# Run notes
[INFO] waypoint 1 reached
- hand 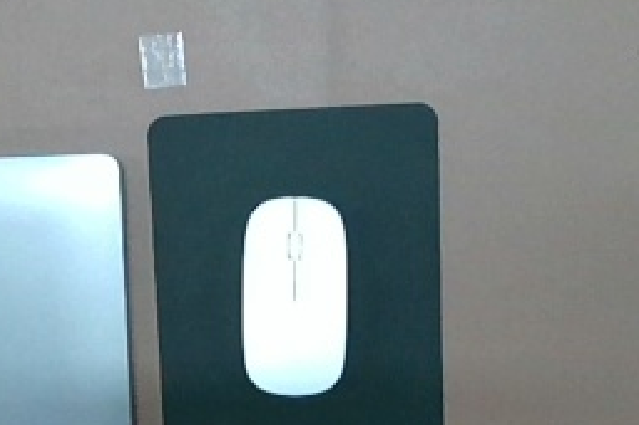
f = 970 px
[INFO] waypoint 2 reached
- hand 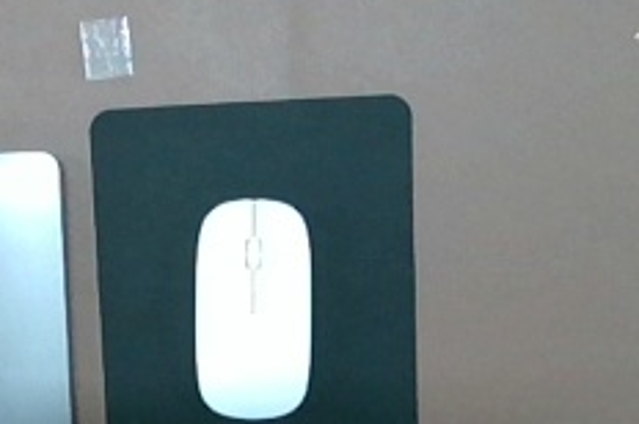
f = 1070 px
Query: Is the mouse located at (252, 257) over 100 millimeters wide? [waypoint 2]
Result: No
